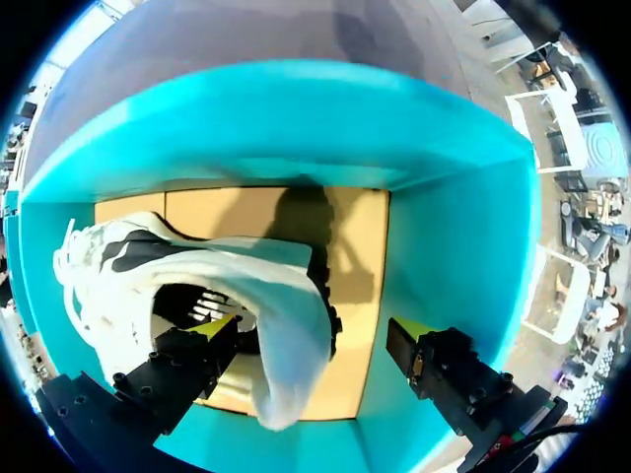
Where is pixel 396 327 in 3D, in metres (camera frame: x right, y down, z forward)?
(0.043, 0.044, 0.095)

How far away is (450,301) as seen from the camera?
8.7cm

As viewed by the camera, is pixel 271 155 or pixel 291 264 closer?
pixel 271 155

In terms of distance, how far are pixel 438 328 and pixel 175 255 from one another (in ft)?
0.49

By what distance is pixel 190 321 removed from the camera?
0.13m

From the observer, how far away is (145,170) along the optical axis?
0.277 ft

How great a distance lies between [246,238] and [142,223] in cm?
10.4

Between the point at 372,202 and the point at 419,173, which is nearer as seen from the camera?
the point at 419,173

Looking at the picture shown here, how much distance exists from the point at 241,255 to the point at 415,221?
11.6 centimetres

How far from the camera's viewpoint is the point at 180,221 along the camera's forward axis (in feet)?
0.54

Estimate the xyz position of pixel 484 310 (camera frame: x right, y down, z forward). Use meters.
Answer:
(0.071, 0.029, 0.062)

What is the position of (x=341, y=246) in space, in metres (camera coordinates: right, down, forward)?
(0.023, 0.005, 0.175)

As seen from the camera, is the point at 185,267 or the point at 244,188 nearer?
the point at 185,267

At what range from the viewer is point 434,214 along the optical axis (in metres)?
0.11

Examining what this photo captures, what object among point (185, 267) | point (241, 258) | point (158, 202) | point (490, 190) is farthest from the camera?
point (158, 202)

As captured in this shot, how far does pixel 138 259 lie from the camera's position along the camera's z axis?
9.3cm

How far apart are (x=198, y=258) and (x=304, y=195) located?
0.328ft

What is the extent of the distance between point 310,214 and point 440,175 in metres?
0.10

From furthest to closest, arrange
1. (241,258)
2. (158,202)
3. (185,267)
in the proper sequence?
(158,202) > (241,258) > (185,267)

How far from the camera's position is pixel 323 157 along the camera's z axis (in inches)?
3.50

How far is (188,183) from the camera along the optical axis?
13.6cm

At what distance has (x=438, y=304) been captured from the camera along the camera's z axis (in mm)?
98

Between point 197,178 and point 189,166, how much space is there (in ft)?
0.11
